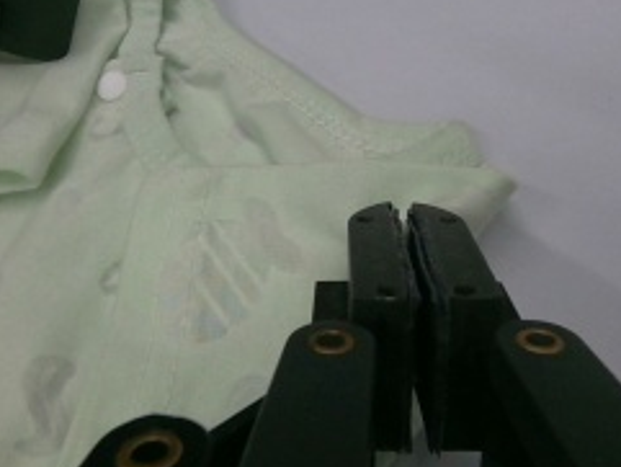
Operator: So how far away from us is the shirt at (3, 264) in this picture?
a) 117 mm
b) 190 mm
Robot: a
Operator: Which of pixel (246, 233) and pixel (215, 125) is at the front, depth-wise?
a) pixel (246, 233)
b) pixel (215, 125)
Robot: a
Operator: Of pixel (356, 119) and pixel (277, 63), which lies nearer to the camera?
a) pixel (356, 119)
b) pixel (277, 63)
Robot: a
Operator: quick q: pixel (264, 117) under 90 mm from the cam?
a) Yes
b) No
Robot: b
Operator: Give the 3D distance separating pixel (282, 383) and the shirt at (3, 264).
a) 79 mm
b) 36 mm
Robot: a
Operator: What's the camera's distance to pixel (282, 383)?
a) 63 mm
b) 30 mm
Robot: a
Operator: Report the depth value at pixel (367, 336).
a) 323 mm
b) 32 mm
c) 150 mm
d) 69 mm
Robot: d
